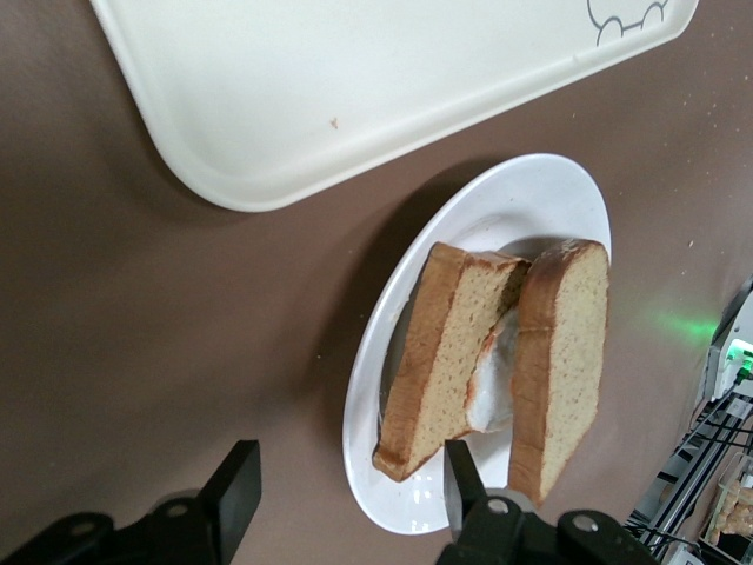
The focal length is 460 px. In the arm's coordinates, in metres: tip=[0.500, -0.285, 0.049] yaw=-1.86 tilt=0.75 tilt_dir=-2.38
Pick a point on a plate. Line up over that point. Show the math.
Plate: at (390, 494)
Going straight down, the gripper lands at: (281, 390)
Gap right in the picture ≈ 0.040 m
Gap up in the picture ≈ -0.071 m
Picture right, in the arm's axes = (cos(yaw), sin(yaw)) = (cos(-1.86), sin(-1.86)) = (-0.285, -0.958)
Picture up, in the arm's axes = (-sin(yaw), cos(yaw)) = (0.958, -0.285)
Move = gap right × picture right + gap up × picture up = 0.040 × (-0.285, -0.958) + (-0.071) × (0.958, -0.285) = (-0.079, -0.018) m
New position = tip + move = (0.500, -0.285) + (-0.079, -0.018) = (0.421, -0.303) m
Length of the move = √((-0.079)² + (-0.018)²) = 0.081 m
Lined up to begin with (within 0.02 m)? 0.081 ≥ 0.02, so no
